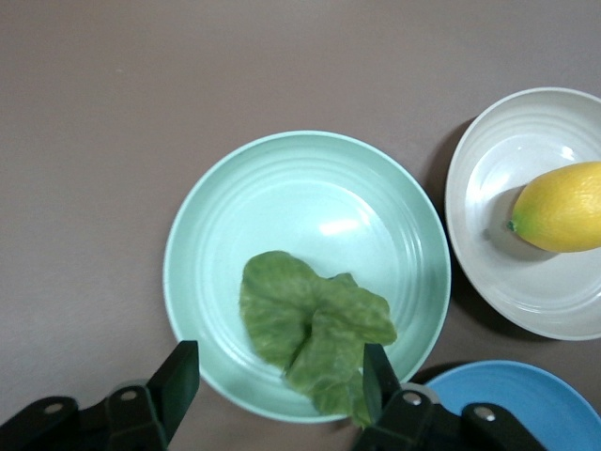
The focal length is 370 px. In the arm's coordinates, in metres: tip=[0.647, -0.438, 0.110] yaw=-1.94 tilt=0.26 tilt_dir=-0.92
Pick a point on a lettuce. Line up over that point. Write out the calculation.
Lettuce: at (312, 329)
Spot straight below the gripper: (271, 334)
Gap right in the picture ≈ 0.027 m
Gap up in the picture ≈ 0.005 m
Picture right, in the arm's axes = (cos(yaw), sin(yaw)) = (cos(-1.94), sin(-1.94)) = (-0.361, -0.933)
Picture up, in the arm's axes = (-sin(yaw), cos(yaw)) = (0.933, -0.361)
Move = gap right × picture right + gap up × picture up = 0.027 × (-0.361, -0.933) + 0.005 × (0.933, -0.361) = (-0.005, -0.027) m
Goal = tip + move = (0.647, -0.438) + (-0.005, -0.027) = (0.642, -0.465) m
Length of the move = √((-0.005)² + (-0.027)²) = 0.027 m
Already lined up (within 0.02 m)? 0.027 ≥ 0.02, so no
